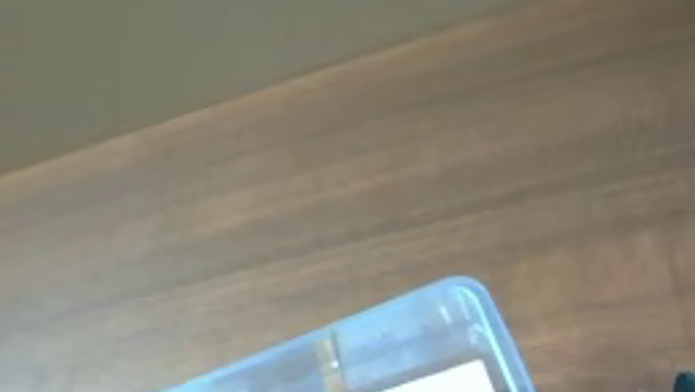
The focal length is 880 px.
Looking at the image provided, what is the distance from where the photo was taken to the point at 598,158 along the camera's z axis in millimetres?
641

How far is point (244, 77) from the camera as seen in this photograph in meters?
0.851

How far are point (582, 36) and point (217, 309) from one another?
14.55 inches

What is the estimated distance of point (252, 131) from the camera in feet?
2.689

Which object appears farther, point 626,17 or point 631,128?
point 626,17

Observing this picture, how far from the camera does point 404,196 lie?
0.688 m

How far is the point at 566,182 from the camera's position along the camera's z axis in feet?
2.095

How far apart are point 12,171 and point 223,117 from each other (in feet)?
0.872

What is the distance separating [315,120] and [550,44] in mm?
214

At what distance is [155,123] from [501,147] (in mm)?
377

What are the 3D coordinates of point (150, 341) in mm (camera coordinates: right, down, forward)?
(-154, 112, 686)

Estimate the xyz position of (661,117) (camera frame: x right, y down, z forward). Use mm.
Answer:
(221, -58, 645)

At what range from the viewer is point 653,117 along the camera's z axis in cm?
64.8

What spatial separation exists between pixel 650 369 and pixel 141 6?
1.713 feet

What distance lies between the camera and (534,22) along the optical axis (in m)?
0.769

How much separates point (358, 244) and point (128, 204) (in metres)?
0.260

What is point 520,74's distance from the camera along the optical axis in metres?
0.732

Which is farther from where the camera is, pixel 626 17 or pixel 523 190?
pixel 626 17

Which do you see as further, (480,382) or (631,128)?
(631,128)

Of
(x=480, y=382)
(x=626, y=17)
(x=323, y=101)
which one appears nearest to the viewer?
(x=480, y=382)

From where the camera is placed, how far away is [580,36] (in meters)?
0.735

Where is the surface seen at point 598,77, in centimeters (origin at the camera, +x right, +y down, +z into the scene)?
(19.3, -9.4, 69.5)

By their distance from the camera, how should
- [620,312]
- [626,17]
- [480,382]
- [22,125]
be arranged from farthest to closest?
1. [22,125]
2. [626,17]
3. [620,312]
4. [480,382]
